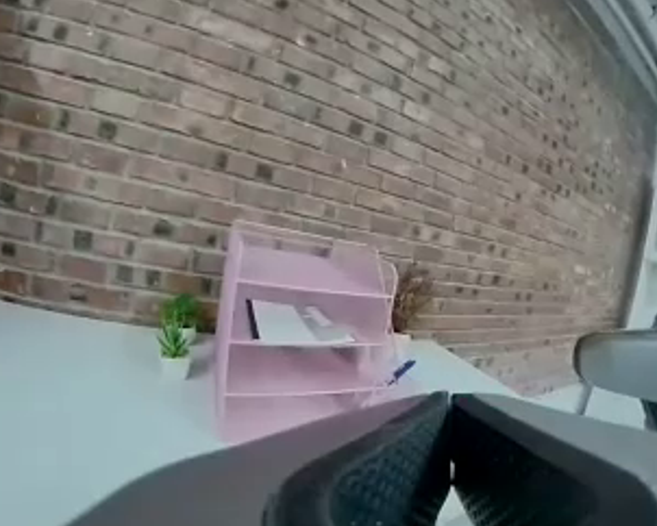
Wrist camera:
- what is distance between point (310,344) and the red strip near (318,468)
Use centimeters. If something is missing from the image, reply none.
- none
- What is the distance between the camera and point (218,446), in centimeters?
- The camera's distance to point (218,446) comes out to 45.2 centimeters.
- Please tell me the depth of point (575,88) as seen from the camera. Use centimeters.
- From the lens, point (575,88) is about 111.1 centimeters away.
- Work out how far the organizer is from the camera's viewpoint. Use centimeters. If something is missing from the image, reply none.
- From the lens, the organizer is about 58.3 centimeters away.
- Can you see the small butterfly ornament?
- No.
